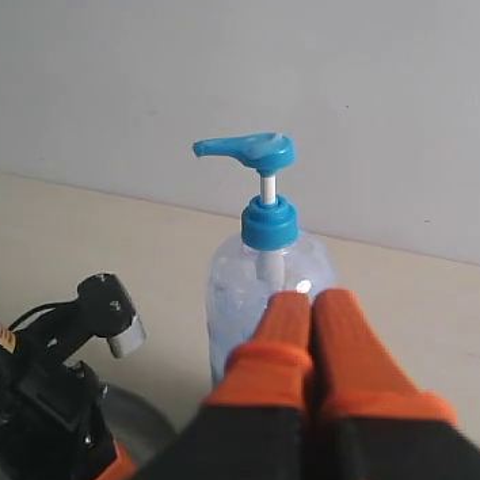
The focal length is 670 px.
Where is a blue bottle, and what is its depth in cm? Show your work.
Position in the image: (273, 256)
Edges: (211, 260), (328, 250)
Size in the image = sqrt((328 - 211)**2 + (260 - 250)**2) = 117 px
Actual size ~ 7.7 cm
Distance = focal length * actual size / size in the image = 670 * 7.7 / 117 = 44.1 cm
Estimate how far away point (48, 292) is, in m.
0.70
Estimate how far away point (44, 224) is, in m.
0.81
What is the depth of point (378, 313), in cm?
66.2
